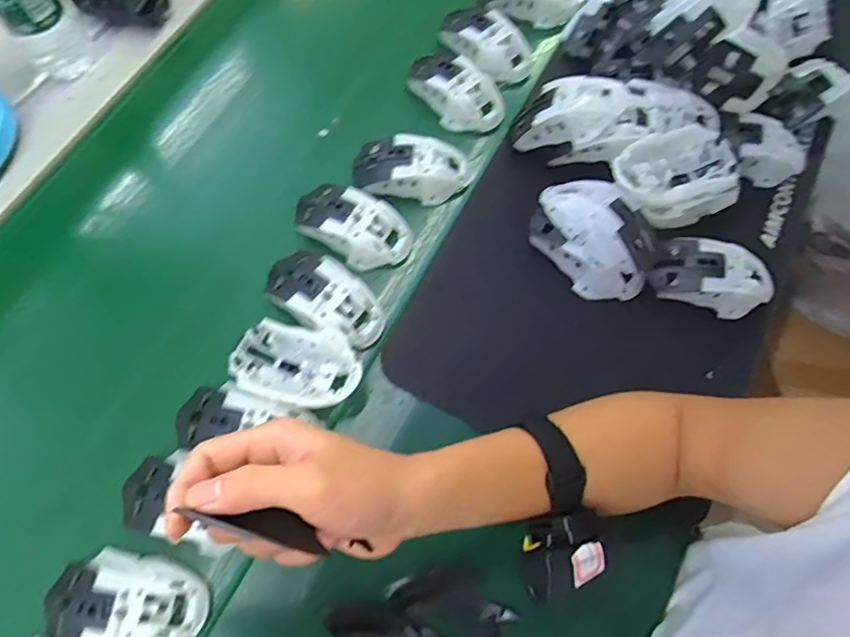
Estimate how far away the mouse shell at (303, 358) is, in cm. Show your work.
Edge pixels: (230, 353), (359, 384)
True span ≈ 11.3 cm
Apparent span = √((359 - 230)² + (384 - 353)²) = 133 px
Focal length ≈ 560 px
Depth = focal length × true span / apparent span = 560 × 11.3 / 133 = 47.6 cm
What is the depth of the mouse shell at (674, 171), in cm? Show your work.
Edge pixels: (622, 197), (731, 146)
True span ≈ 11.2 cm
Apparent span = √((731 - 622)² + (197 - 146)²) = 120 px
Depth = focal length × true span / apparent span = 560 × 11.2 / 120 = 52.3 cm
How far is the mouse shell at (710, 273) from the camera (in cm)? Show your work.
Edge pixels: (660, 259), (772, 298)
True span ≈ 10.9 cm
Apparent span = √((772 - 660)² + (298 - 259)²) = 119 px
Depth = focal length × true span / apparent span = 560 × 10.9 / 119 = 51.3 cm
